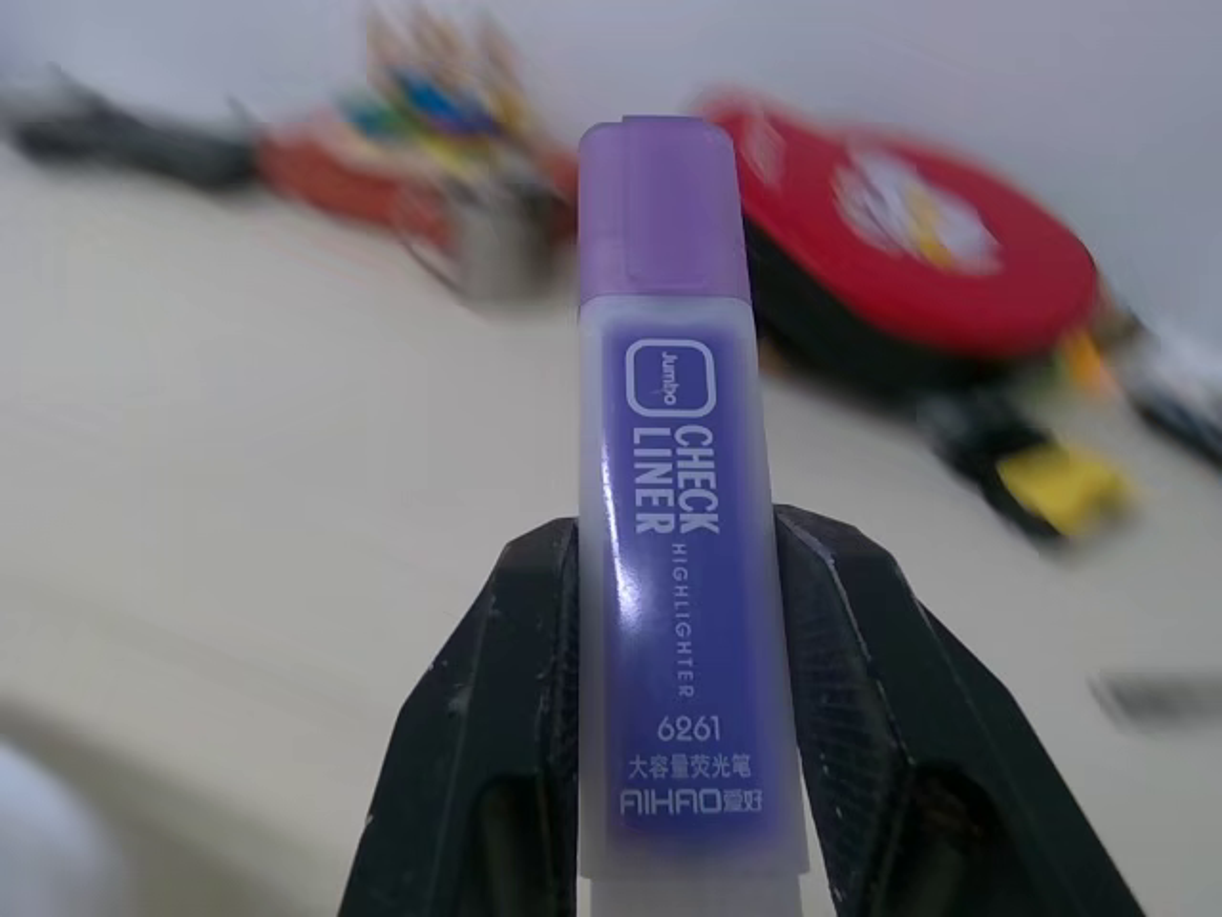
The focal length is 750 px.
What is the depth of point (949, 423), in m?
0.46
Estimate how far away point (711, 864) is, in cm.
7.9
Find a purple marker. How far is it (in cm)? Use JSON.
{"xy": [690, 749], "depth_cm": 8.1}
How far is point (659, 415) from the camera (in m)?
0.10
